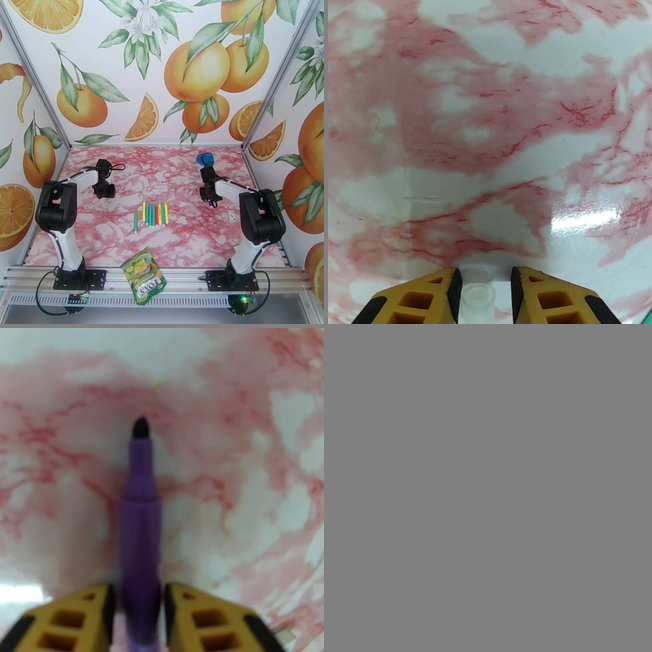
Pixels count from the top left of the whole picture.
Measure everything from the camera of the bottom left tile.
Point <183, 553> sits 9.9 cm from the camera.
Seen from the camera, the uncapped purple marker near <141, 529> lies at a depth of 7.7 cm.
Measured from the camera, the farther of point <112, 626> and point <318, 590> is point <318, 590>.
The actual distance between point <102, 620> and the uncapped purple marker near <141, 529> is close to 3.3 cm.
